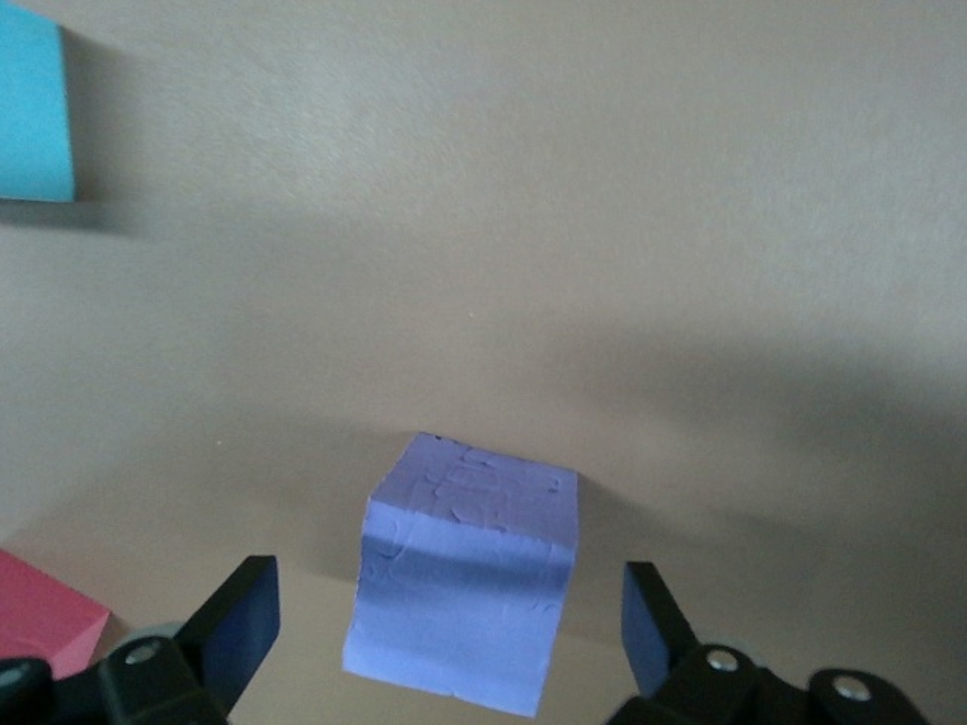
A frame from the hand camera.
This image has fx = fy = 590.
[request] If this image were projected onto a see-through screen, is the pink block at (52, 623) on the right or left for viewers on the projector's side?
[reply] Left
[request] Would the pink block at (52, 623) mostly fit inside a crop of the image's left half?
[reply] Yes
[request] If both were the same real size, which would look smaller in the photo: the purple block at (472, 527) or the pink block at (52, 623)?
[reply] The pink block
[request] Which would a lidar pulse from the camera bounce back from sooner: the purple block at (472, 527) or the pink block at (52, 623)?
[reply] The purple block
